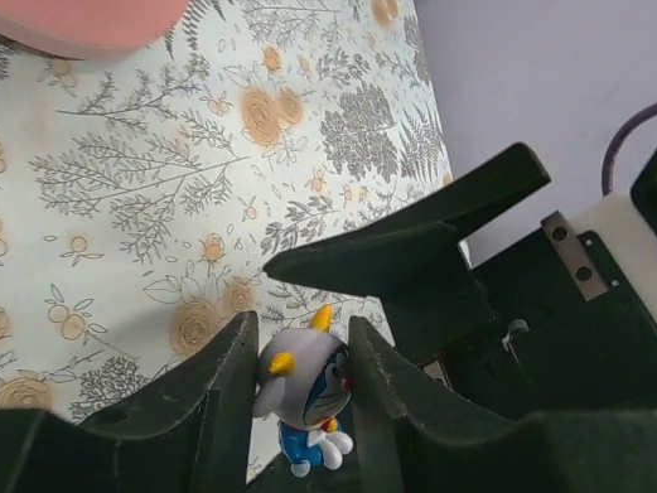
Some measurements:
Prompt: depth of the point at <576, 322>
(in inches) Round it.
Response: 8 inches

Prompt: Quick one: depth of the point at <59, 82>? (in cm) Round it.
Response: 25 centimeters

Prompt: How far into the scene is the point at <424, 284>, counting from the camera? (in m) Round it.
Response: 0.24 meters

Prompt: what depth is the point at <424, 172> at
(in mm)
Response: 613 millimeters

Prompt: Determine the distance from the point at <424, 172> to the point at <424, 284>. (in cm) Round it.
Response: 40 centimeters

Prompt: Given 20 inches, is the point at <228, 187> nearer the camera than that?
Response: yes

